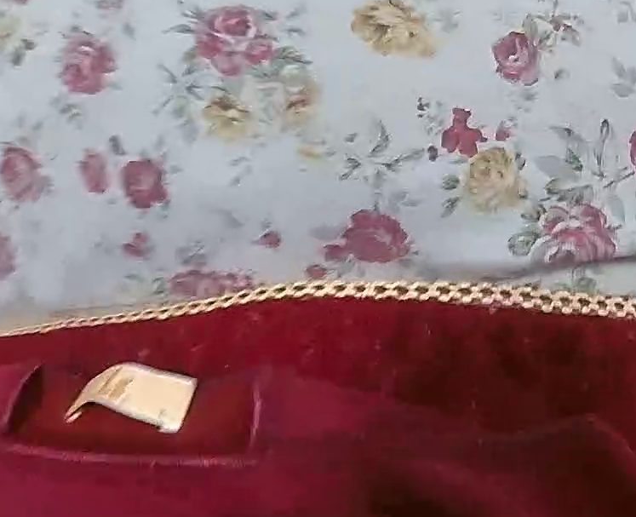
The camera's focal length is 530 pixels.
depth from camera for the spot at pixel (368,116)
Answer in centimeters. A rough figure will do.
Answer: roughly 18 cm
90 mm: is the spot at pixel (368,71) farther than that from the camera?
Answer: yes
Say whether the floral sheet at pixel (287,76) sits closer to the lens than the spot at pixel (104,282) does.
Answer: yes
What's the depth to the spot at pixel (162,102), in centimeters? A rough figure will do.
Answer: roughly 19 cm
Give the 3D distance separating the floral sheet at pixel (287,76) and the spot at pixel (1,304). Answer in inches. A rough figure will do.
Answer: roughly 7 in
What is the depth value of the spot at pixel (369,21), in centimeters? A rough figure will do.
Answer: roughly 17 cm
